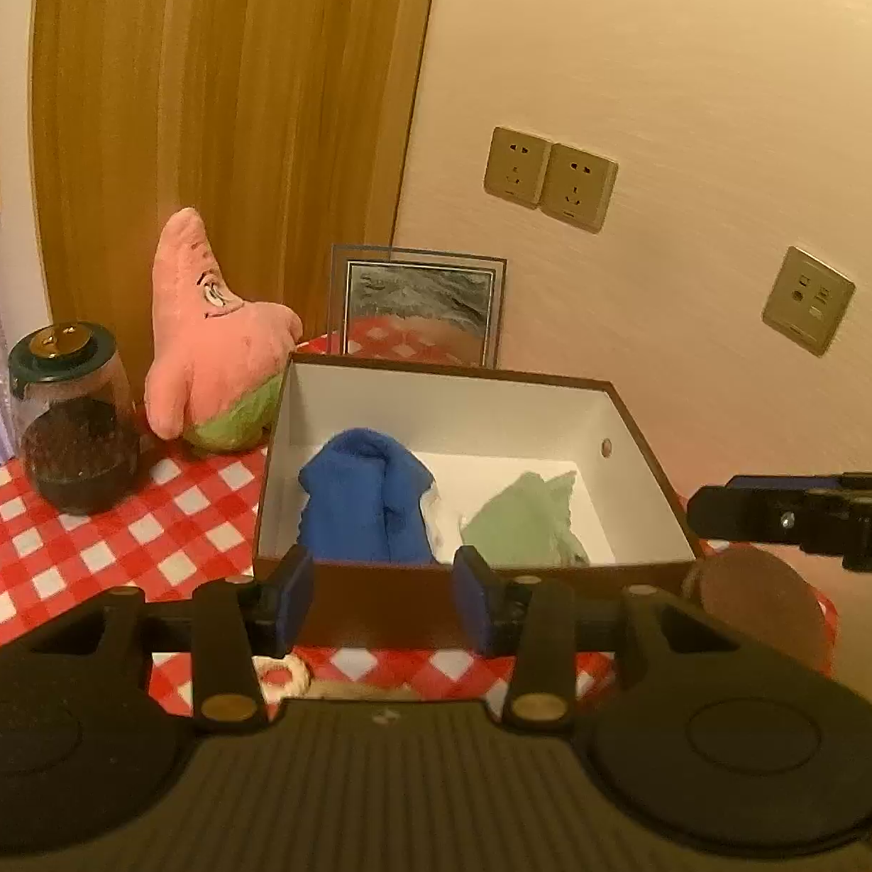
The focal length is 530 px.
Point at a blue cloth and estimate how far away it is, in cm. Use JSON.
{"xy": [365, 485], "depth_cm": 43.1}
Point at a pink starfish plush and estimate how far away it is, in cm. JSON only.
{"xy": [223, 350], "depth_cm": 47.8}
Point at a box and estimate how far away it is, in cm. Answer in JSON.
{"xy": [479, 428], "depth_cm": 56.4}
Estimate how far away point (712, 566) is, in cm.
24.6
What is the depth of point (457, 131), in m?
0.62
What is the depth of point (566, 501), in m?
0.52
